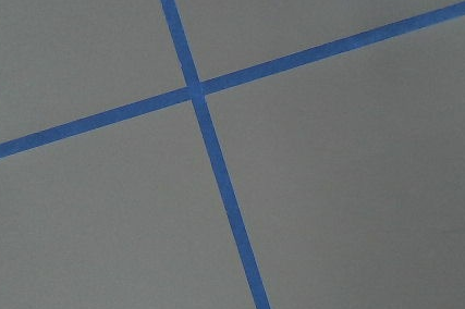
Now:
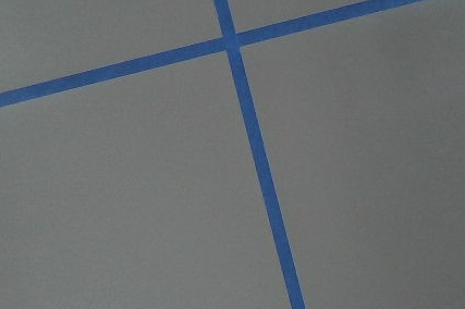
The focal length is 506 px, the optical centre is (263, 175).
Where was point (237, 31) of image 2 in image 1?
[202, 79]
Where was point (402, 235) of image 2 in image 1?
[379, 276]
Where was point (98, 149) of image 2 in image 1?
[67, 207]
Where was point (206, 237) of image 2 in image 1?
[181, 290]
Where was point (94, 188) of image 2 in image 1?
[64, 247]
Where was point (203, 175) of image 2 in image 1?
[174, 227]
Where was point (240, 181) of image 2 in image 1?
[212, 231]
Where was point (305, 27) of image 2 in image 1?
[270, 72]
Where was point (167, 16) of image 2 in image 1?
[129, 68]
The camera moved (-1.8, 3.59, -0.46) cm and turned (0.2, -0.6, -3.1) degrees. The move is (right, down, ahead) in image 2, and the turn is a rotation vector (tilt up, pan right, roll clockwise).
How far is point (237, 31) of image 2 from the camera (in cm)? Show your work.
Same point in image 1: (202, 79)
Lens distortion: small
Corrected for the turn = (202, 79) rotated by (-0.2, 0.6, 3.1) degrees = (213, 78)
Disparity in y = 78 - 31 = 47 px
Pixels from centre = 78 - 175 = -97 px
Depth = (focal length × move down - pixels from centre × move ahead) / disparity = (506 × 3.59 - (-97) × (-0.46)) / 47 = (1816.54 - 44.62) / 47 = 1771.92 / 47 = 37.7 cm
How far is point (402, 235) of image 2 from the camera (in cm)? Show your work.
Same point in image 1: (379, 276)
Lens distortion: small
Corrected for the turn = (379, 276) rotated by (-0.2, 0.6, 3.1) degrees = (379, 284)
Disparity in y = 284 - 235 = 49 px
Pixels from centre = 284 - 175 = 109 px
Depth = (focal length × move down - pixels from centre × move ahead) / disparity = (506 × 3.59 - 109 × (-0.46)) / 49 = (1816.54 - (-50.14)) / 49 = 1866.68 / 49 = 38.1 cm
